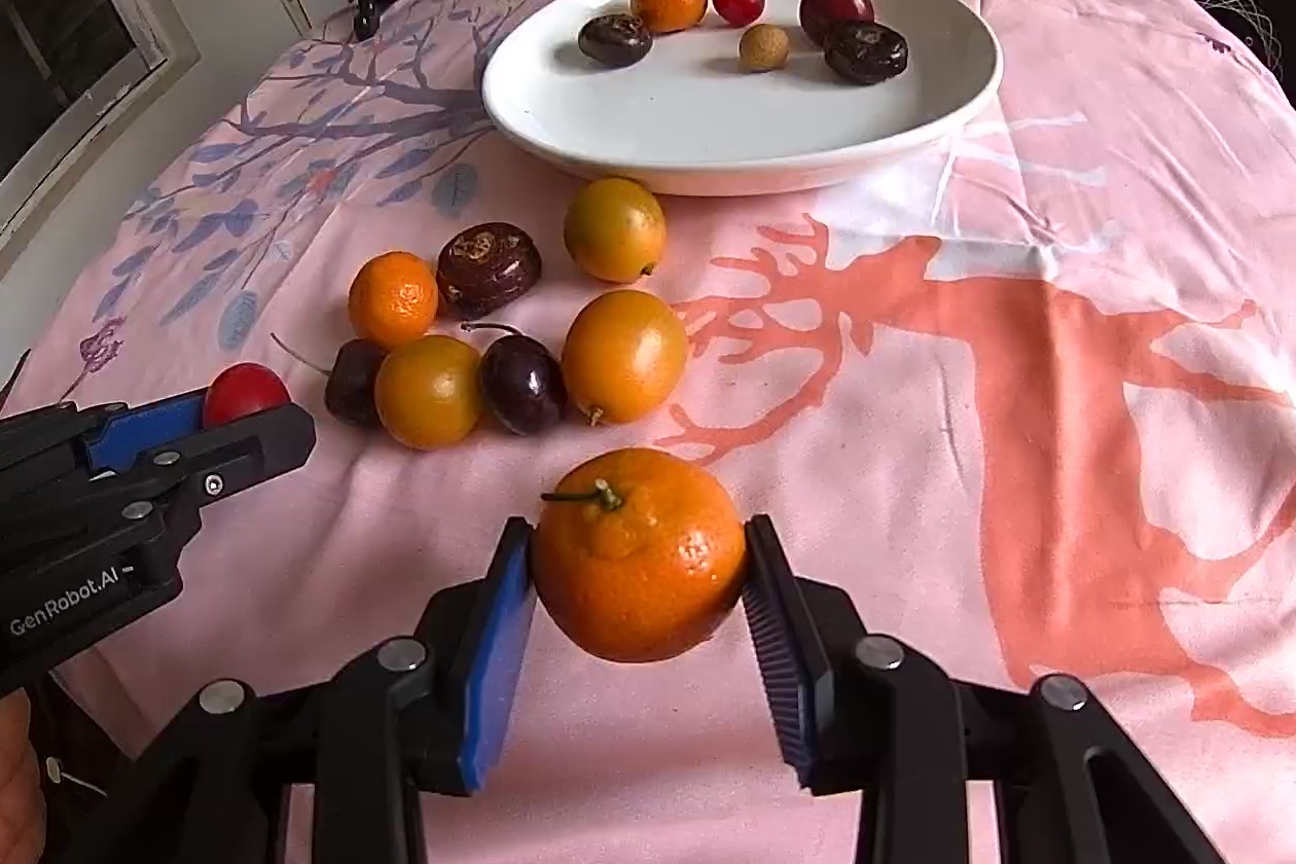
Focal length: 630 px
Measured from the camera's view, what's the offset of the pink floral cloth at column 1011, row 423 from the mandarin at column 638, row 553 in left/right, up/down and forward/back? 11.1 centimeters to the right, 1.5 centimeters up, 6.4 centimeters forward
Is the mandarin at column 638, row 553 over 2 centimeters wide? yes
